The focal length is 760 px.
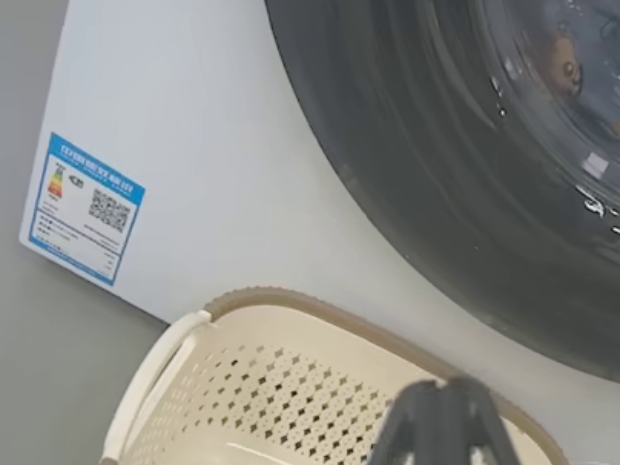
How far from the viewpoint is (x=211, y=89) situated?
0.440m

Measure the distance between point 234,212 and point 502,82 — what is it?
0.615 feet

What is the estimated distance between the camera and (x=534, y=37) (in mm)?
392

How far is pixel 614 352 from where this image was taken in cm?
39.4

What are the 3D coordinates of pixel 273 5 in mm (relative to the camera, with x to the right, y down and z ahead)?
(-15, -106, 368)

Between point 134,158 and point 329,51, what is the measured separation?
17.1 centimetres

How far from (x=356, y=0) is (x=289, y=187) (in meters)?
0.136

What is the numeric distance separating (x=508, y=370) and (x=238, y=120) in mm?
233

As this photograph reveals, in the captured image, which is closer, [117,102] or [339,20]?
[339,20]

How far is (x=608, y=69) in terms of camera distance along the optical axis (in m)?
0.419

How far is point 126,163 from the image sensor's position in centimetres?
49.5

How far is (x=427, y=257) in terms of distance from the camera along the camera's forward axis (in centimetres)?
41.2

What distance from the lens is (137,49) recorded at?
443 millimetres

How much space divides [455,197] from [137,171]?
208 mm

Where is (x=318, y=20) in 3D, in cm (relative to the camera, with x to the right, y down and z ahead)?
(0.6, -9.8, 36.2)

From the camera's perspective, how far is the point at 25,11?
2.511ft

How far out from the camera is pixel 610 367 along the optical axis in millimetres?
402

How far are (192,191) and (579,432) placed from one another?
30.3 cm

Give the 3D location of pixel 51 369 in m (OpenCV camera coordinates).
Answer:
(-0.167, 0.092, 0.543)
